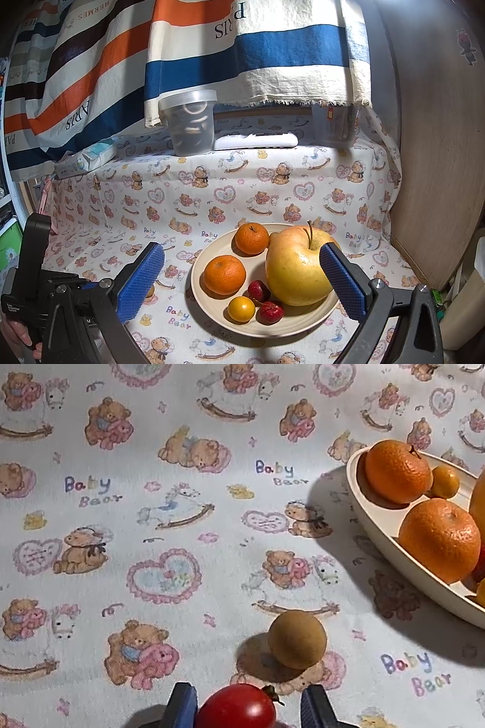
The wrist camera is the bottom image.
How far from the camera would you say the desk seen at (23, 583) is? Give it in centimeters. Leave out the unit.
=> 15.7
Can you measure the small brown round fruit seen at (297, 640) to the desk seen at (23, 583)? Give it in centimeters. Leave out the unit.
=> 13.5
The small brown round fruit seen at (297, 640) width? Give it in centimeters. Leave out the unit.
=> 2.3
